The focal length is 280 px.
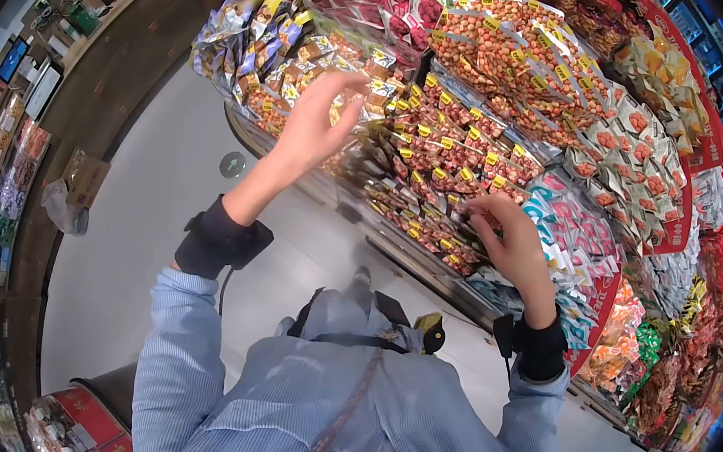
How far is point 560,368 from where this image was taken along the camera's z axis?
0.257 m

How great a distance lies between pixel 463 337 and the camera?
4.139 feet

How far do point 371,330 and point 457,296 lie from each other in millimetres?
303

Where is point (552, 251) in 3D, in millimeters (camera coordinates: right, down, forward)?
(339, 45, 398)

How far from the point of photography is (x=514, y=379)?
30.3 cm

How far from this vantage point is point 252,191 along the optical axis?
0.269 meters

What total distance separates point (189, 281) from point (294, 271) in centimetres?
132.2

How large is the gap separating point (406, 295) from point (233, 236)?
3.687 ft

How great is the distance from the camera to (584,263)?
396 millimetres

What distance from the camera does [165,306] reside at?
0.766ft

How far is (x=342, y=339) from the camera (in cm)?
41.6

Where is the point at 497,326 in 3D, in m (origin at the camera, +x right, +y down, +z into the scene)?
(0.187, 0.136, 0.323)

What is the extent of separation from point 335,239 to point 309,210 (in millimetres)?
209

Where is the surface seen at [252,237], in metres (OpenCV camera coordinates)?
(-0.137, 0.014, 0.327)

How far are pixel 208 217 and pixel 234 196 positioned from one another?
4.6cm

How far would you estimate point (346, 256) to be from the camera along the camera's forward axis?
1408mm

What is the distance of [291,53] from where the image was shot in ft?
1.688

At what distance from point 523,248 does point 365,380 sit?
8.73 inches
